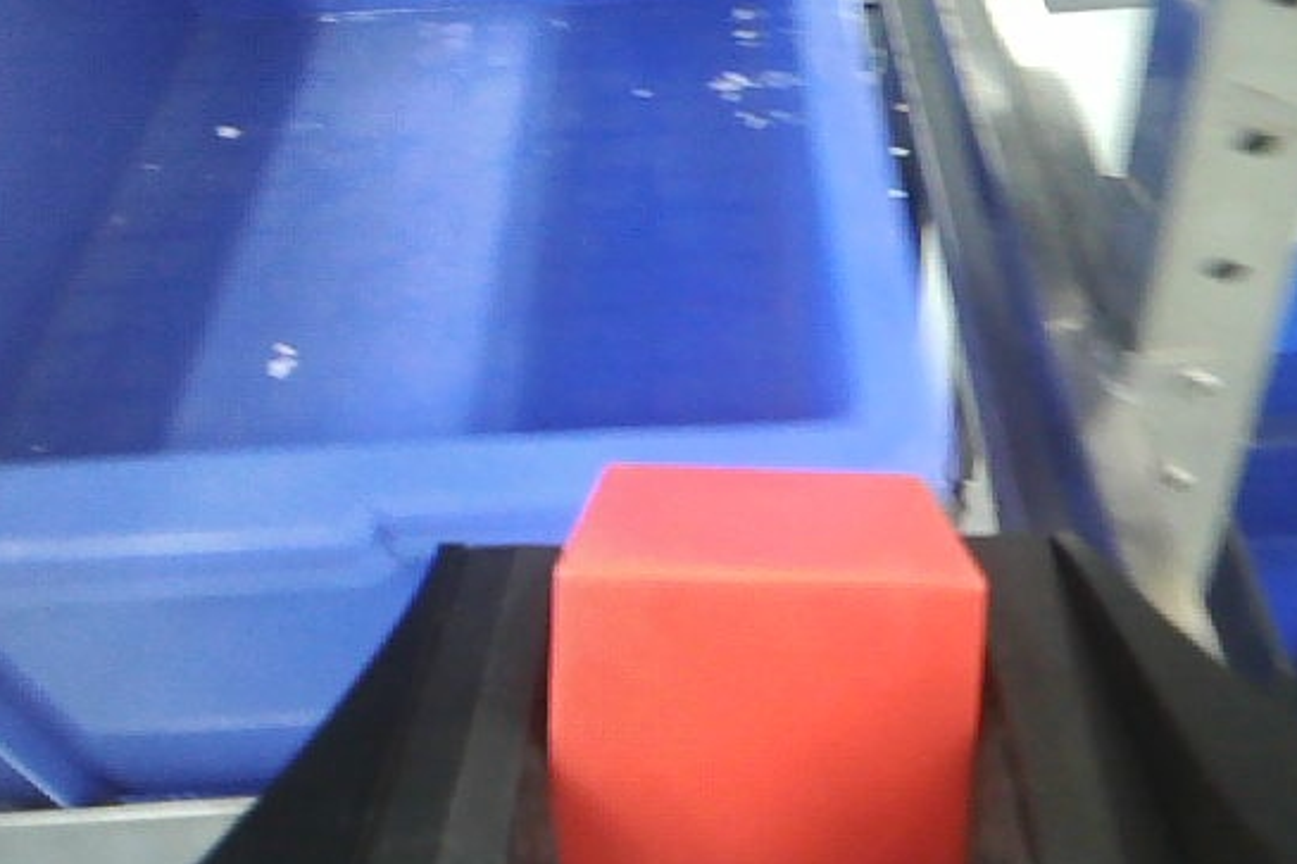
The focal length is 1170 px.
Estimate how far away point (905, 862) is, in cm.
8.6
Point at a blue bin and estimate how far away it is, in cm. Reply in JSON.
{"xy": [446, 172], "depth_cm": 57.1}
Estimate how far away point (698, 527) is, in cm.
9.4
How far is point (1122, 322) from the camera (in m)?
0.45
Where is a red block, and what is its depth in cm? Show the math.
Location: (767, 684)
Edges: (550, 689), (979, 689)
Apparent size = 979 − 550 = 429 px
Physical size ≈ 3.2 cm
Distance = focal length × physical size ÷ apparent size = 1170 × 3.2 ÷ 429 = 8.7 cm
